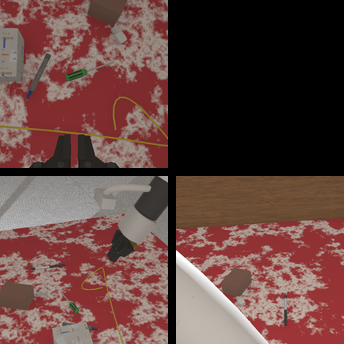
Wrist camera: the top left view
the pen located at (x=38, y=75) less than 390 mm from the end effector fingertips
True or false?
true
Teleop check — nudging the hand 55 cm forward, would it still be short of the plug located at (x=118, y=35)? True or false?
false
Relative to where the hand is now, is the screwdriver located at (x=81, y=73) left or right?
right
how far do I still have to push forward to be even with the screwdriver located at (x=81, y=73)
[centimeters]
18.3 cm
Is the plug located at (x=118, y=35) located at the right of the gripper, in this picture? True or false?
true
